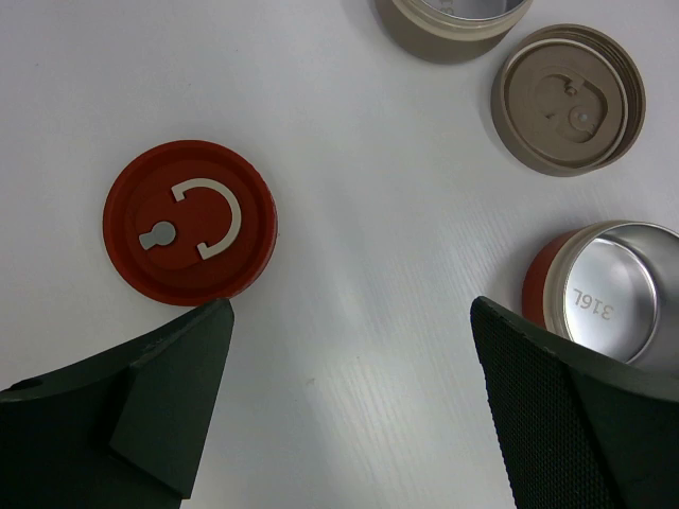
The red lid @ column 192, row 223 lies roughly 172 mm from the fingertips.
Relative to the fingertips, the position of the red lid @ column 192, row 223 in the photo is higher.
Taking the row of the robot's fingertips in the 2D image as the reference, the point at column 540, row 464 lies below it.
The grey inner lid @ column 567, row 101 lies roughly 284 mm from the fingertips.
